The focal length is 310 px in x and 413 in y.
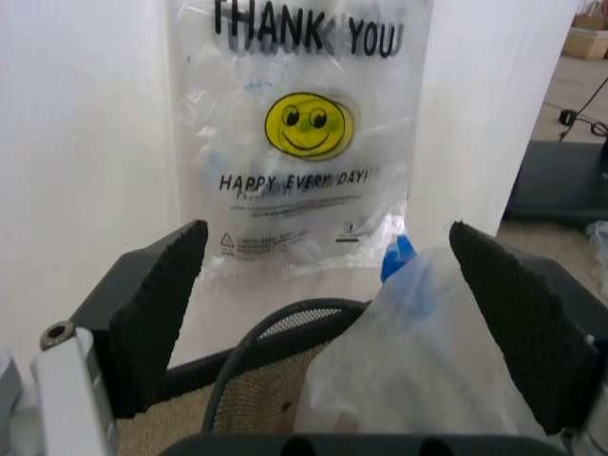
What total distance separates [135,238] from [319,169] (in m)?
0.253

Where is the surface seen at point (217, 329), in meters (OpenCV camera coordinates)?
(-0.141, 0.123, 0.516)

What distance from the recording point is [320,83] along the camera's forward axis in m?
0.384

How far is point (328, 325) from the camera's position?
621 millimetres

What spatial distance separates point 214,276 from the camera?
43.1 centimetres

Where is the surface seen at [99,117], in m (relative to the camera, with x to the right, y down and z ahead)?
(-0.222, -0.093, 0.337)

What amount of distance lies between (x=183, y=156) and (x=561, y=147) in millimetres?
1489

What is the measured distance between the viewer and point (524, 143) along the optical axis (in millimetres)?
644

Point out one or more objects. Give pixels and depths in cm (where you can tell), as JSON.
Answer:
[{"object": "black mesh trash bin", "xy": [252, 385]}, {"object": "bag", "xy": [304, 142], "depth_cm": 40.1}]

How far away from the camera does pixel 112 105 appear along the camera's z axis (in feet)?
1.109

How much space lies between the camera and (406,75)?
0.435 meters

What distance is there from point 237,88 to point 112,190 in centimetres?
17.7

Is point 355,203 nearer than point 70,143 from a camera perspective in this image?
No

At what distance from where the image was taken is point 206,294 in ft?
1.573

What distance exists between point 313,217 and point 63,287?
0.333m

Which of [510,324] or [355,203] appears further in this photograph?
[355,203]

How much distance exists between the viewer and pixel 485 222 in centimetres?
70.0

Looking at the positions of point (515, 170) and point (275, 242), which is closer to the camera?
point (275, 242)
